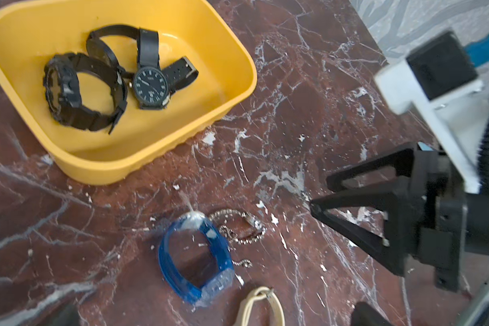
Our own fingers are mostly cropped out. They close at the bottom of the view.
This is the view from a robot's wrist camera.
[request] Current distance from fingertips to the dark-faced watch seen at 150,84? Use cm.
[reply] I estimate 25.3 cm.
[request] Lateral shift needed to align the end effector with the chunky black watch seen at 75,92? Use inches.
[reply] Roughly 4.9 in left for the chunky black watch seen at 75,92.
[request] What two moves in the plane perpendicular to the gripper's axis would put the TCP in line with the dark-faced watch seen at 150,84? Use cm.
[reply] Aligning the claw with the dark-faced watch seen at 150,84 in the gripper's frame takes 7.3 cm left and 2.8 cm up.
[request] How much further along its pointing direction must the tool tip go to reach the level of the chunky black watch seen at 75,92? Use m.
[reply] 0.176 m in the pointing direction.
